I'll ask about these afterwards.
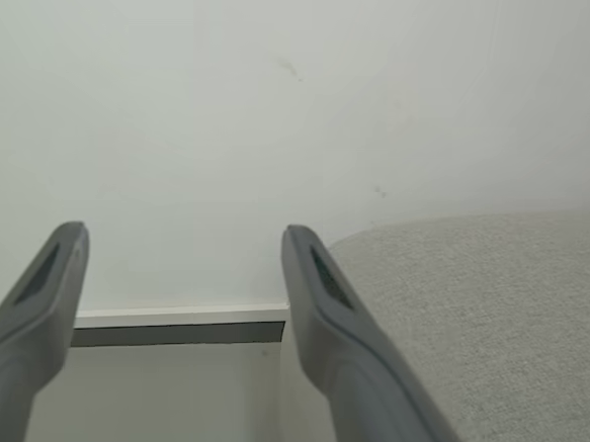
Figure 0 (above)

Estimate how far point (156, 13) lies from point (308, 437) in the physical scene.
46.9 cm.
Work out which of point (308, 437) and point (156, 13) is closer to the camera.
Point (308, 437).
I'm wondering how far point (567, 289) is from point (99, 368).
62.8 cm.
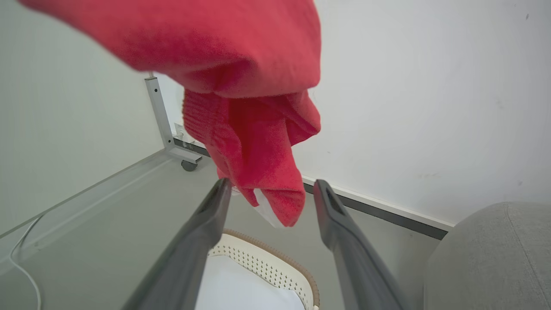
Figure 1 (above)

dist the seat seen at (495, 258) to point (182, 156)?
95.6 cm.
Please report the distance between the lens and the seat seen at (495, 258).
26.6 cm.
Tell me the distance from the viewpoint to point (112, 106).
69.5 cm.
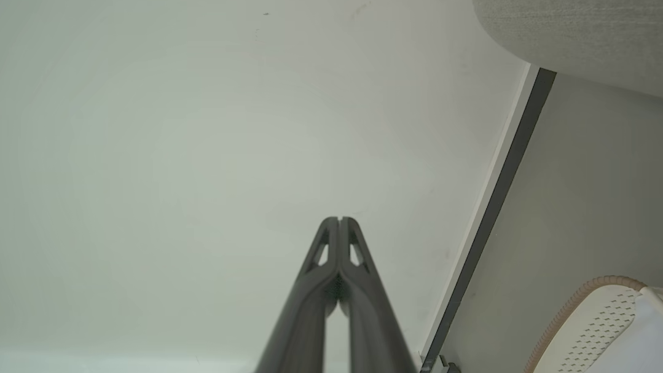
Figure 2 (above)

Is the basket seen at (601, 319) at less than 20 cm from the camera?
No.
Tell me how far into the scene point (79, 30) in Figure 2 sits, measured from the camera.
55.5 cm.
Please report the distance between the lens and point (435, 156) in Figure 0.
69.0 cm.
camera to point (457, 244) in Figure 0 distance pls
41.8 cm.
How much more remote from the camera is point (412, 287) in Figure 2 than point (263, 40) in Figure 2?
28.3 cm.
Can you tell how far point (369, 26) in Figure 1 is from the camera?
47.7 cm.
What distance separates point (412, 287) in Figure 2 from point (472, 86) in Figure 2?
56.4 cm.
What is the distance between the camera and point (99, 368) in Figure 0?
72.2 cm.
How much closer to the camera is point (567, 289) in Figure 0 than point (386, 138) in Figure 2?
30.3 cm.
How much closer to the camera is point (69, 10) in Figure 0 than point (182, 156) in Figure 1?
37.1 cm.
